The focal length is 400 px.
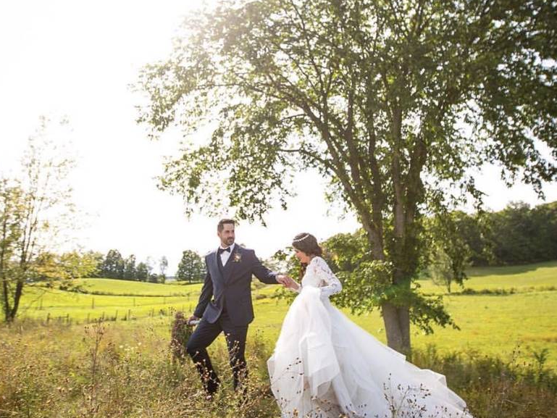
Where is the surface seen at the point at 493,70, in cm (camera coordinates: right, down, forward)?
(534, -343, 957)

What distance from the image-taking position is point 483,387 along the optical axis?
7608 millimetres

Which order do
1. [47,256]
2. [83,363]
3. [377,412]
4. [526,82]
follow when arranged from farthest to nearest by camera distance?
[47,256] > [526,82] > [83,363] > [377,412]

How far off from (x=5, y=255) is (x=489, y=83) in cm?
1731

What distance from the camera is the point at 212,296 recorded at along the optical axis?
690 centimetres

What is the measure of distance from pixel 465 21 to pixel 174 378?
33.4 ft

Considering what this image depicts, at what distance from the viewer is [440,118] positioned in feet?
30.1

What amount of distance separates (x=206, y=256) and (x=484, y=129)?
28.7 feet

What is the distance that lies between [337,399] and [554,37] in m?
9.80

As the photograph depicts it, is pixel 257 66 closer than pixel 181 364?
No

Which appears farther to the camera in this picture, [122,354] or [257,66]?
[257,66]

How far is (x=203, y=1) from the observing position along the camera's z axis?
11.2m

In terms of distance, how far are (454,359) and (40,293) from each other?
1647cm

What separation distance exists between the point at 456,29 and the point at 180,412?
9867 millimetres

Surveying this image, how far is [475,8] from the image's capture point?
31.6 feet

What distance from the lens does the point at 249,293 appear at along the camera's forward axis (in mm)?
6458

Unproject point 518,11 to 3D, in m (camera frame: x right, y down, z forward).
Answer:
(6.15, -5.04, 9.84)

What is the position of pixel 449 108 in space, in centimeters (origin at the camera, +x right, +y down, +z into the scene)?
(462, -272, 1047)

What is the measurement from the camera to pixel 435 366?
893 cm

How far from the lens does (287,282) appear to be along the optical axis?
6.06m

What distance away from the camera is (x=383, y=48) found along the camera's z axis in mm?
9864

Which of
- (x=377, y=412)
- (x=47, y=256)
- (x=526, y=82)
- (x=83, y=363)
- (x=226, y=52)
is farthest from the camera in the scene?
(x=47, y=256)
